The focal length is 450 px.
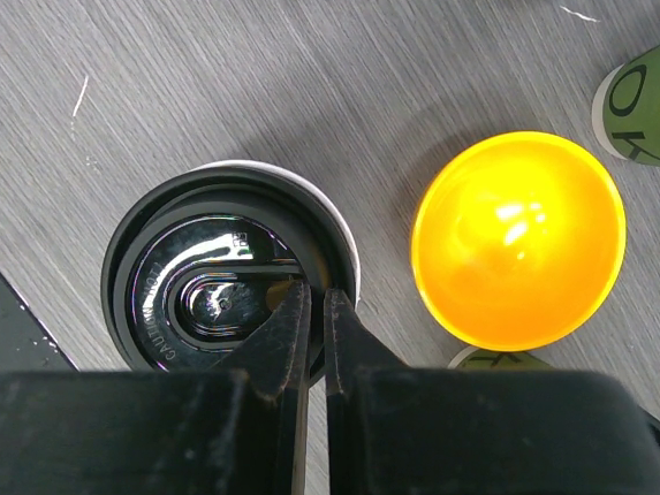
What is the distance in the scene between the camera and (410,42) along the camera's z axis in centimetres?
26.0

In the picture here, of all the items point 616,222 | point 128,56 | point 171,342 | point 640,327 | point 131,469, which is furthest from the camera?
point 640,327

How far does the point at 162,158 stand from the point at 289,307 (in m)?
0.179

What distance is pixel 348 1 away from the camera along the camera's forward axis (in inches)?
9.97

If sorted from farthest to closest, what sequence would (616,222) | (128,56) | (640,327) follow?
1. (640,327)
2. (128,56)
3. (616,222)

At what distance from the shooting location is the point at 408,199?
0.276 metres

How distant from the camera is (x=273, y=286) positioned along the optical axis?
147mm

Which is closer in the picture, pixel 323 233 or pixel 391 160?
pixel 323 233

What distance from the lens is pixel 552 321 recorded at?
241mm

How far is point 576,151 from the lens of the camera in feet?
0.717

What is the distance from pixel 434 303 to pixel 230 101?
0.160m

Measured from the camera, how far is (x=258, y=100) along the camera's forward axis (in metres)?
0.259

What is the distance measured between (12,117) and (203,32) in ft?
0.389

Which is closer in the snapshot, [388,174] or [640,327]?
[388,174]

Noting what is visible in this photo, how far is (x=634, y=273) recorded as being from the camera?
29.6 centimetres

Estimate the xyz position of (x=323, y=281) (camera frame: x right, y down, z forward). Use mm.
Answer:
(-2, 11, 145)

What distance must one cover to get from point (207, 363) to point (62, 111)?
0.627 ft

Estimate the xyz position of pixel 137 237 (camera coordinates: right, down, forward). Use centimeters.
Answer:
(-6.0, -0.3, 13.9)

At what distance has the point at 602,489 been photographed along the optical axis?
2.9 centimetres

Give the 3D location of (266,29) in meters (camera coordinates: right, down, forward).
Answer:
(-0.036, -0.123, 0.252)

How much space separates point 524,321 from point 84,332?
25.9cm

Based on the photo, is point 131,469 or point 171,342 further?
point 171,342

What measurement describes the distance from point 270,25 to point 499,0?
0.134 m
